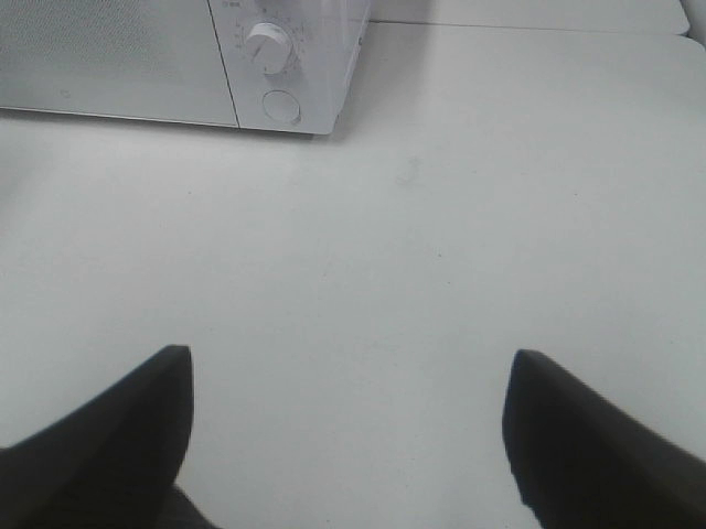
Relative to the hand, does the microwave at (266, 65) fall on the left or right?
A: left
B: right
A
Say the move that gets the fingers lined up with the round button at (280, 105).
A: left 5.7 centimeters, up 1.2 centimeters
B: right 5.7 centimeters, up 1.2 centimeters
A
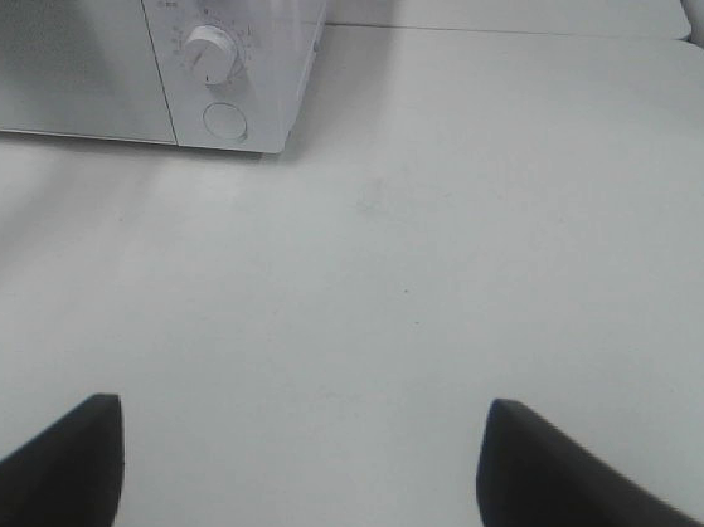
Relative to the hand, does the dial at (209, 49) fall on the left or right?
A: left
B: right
A
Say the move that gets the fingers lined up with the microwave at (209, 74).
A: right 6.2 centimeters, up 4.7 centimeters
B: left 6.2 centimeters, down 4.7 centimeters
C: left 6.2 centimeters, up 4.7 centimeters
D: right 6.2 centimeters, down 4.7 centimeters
C
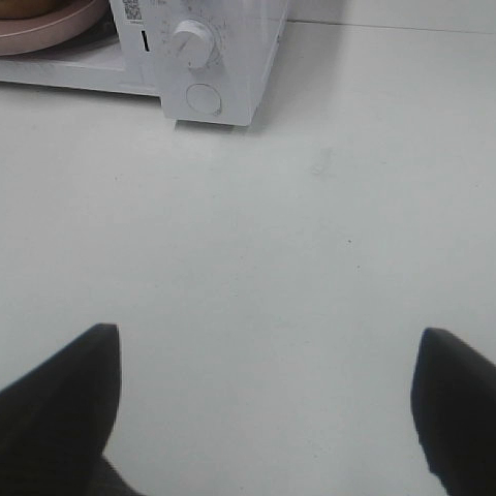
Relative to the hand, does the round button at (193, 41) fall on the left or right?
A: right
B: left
B
